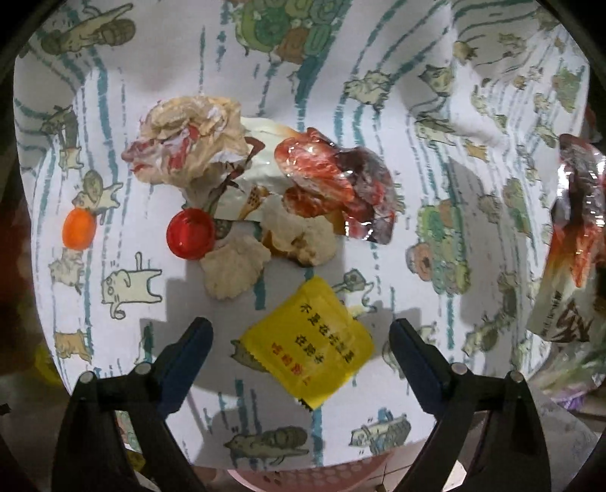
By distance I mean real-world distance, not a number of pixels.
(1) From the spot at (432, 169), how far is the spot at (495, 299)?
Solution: roughly 12.9 centimetres
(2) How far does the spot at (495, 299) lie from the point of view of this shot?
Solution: roughly 15.0 centimetres
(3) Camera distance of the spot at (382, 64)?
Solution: roughly 10.8 centimetres
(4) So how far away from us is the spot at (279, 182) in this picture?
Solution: roughly 12.7 centimetres
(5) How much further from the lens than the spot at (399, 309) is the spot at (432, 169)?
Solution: roughly 2.4 centimetres
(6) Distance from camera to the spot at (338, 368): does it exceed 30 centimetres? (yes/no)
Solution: no
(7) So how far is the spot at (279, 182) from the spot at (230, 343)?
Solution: roughly 9.5 centimetres
